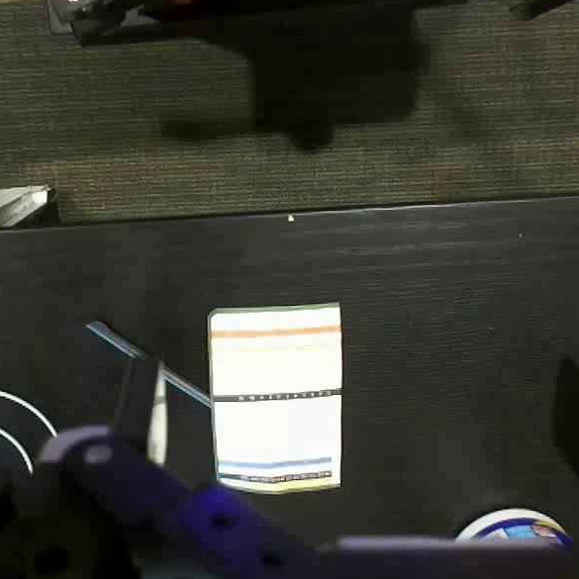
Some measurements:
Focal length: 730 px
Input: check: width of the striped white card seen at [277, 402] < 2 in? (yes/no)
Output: No
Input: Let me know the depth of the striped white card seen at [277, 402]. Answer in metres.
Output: 0.569 m, roughly.
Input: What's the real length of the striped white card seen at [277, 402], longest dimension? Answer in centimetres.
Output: About 15.5 cm.
